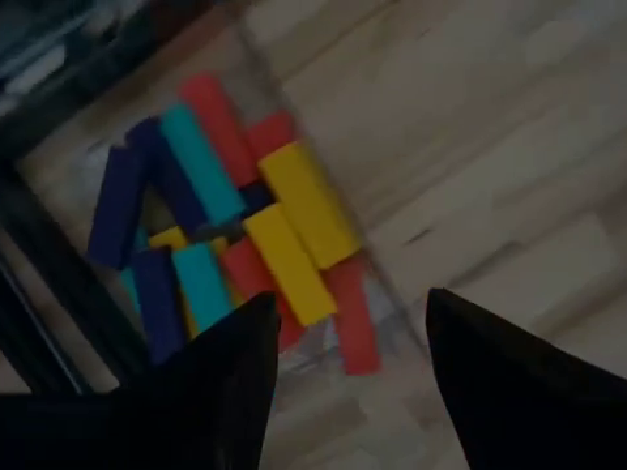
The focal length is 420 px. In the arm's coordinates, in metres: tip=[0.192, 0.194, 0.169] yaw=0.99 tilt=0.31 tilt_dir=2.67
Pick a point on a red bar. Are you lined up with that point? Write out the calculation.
Red bar: at (345, 274)
Where the gripper would land: (346, 260)
Error right in the picture ~ 0.000 m
Error up in the picture ~ -0.011 m
Picture right, in the arm's axes = (cos(yaw), sin(yaw)) = (cos(0.99), sin(0.99)) = (0.549, 0.836)
Picture up, in the arm's axes = (-sin(yaw), cos(yaw)) = (-0.836, 0.549)
Move = error right * picture right + error up * picture up = 0.000 * (0.549, 0.836) + (-0.011) * (-0.836, 0.549) = (0.009, -0.006) m
Target = tip + move = (0.192, 0.194) + (0.009, -0.006) = (0.201, 0.188) m
Length of the move = sqrt(0.009**2 + (-0.006)**2) = 0.011 m
Lined up (within 0.02 m)? 0.011 < 0.02, so yes
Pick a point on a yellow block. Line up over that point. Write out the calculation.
Yellow block: at (272, 234)
Where the gripper would land: (346, 260)
Error right in the picture ~ -0.045 m
Error up in the picture ~ 0.016 m
Picture right, in the arm's axes = (cos(yaw), sin(yaw)) = (cos(0.99), sin(0.99)) = (0.549, 0.836)
Picture up, in the arm's axes = (-sin(yaw), cos(yaw)) = (-0.836, 0.549)
Move = error right * picture right + error up * picture up = -0.045 * (0.549, 0.836) + 0.016 * (-0.836, 0.549) = (-0.038, -0.029) m
Target = tip + move = (0.192, 0.194) + (-0.038, -0.029) = (0.154, 0.165) m
Length of the move = sqrt((-0.038)**2 + (-0.029)**2) = 0.048 m
Already lined up (within 0.02 m)? 0.048 >= 0.02, so no
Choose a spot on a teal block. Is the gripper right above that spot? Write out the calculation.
Teal block: at (193, 152)
Where the gripper would land: (346, 260)
Error right in the picture ~ -0.093 m
Error up in the picture ~ 0.066 m
Picture right, in the arm's axes = (cos(yaw), sin(yaw)) = (cos(0.99), sin(0.99)) = (0.549, 0.836)
Picture up, in the arm's axes = (-sin(yaw), cos(yaw)) = (-0.836, 0.549)
Move = error right * picture right + error up * picture up = -0.093 * (0.549, 0.836) + 0.066 * (-0.836, 0.549) = (-0.106, -0.042) m
Target = tip + move = (0.192, 0.194) + (-0.106, -0.042) = (0.086, 0.152) m
Length of the move = sqrt((-0.106)**2 + (-0.042)**2) = 0.114 m
Lined up (within 0.02 m)? 0.114 >= 0.02, so no
